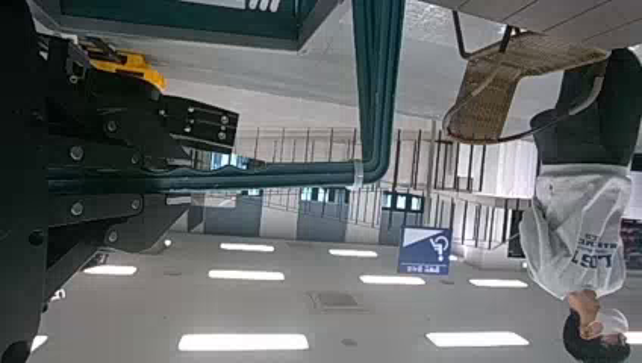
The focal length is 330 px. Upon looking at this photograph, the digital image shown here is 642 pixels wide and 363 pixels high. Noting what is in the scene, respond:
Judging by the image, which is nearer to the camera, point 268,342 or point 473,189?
point 268,342

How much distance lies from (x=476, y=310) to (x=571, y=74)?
11.702 feet

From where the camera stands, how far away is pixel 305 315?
379.9cm

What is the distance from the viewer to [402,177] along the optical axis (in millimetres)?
4718

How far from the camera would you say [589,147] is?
1.43 m

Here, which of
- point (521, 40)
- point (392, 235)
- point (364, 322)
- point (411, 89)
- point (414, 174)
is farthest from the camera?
point (392, 235)

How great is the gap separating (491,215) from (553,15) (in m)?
5.73

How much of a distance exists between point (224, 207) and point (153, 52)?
4.42 metres

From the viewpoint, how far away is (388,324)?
3.73 m

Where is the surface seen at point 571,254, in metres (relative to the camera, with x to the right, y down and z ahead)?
(1.098, 0.309, 1.440)

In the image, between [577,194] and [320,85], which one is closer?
[577,194]

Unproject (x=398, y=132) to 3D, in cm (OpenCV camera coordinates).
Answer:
(105.3, -73.9, 457.2)

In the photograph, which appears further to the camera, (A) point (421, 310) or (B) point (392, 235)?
(B) point (392, 235)

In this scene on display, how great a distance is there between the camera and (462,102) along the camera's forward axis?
138.7 cm

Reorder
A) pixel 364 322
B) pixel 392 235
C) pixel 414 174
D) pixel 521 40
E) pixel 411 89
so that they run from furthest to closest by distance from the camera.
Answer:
pixel 392 235
pixel 414 174
pixel 364 322
pixel 411 89
pixel 521 40

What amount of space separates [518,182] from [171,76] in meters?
4.57

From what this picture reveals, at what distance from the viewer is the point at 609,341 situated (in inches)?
53.63

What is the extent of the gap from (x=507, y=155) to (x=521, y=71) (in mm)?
3327

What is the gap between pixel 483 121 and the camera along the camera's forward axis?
63.66 inches

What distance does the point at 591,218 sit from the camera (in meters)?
1.40

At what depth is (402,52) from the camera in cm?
238.2

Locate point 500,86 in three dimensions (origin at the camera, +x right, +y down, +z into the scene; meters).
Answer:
(0.865, -0.482, 1.595)

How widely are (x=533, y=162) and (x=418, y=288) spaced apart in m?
2.42
